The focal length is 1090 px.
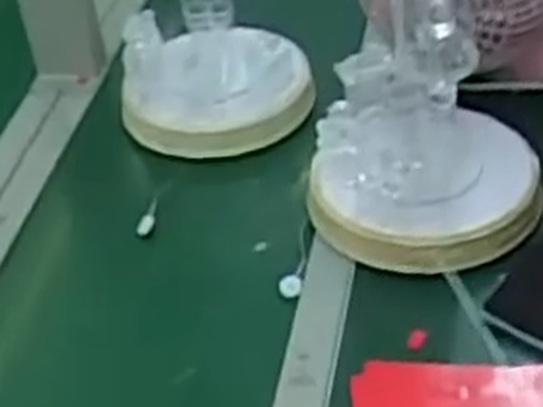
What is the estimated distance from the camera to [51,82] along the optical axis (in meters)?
1.290

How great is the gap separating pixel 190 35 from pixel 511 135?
0.378 m

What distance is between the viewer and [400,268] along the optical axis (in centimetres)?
98.9

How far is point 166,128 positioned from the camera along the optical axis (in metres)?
1.143

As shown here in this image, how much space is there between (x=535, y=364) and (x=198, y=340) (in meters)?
0.286

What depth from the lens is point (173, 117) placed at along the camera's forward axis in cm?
113.6

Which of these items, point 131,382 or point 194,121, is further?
point 194,121

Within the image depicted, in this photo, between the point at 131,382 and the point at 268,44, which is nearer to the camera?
the point at 131,382

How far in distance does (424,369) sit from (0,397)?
50.4 centimetres

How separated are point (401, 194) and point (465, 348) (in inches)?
5.71

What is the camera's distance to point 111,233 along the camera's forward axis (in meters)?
1.278

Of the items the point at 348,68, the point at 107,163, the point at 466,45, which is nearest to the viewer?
the point at 466,45

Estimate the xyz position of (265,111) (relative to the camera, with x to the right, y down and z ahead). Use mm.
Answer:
(-6, -96, 1139)

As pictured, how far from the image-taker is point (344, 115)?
102.3 centimetres

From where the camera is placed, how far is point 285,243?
1044 mm

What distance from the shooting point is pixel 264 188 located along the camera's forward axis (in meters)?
1.104

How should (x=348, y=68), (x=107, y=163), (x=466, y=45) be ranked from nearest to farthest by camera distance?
(x=466, y=45) < (x=348, y=68) < (x=107, y=163)

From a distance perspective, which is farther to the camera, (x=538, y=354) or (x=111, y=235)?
(x=111, y=235)

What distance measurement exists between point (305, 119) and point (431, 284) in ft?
0.862

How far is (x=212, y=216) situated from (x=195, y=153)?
0.354ft

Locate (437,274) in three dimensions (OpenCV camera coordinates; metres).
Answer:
(0.145, 0.062, 0.984)

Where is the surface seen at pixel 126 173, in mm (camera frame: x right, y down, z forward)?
(-172, -36, 1286)

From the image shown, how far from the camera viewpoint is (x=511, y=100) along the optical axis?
3.574 feet
